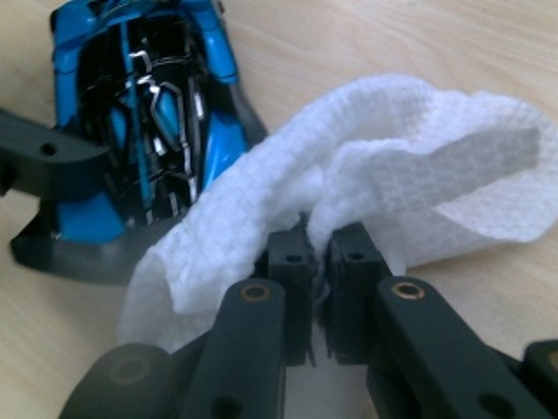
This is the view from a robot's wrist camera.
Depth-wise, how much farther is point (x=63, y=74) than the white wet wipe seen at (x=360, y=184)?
Around 4.6 centimetres.

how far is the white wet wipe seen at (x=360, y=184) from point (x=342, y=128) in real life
Around 1.4 centimetres.

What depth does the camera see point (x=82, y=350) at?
Around 10.8 centimetres.

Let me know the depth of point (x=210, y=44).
Around 12.9 centimetres.

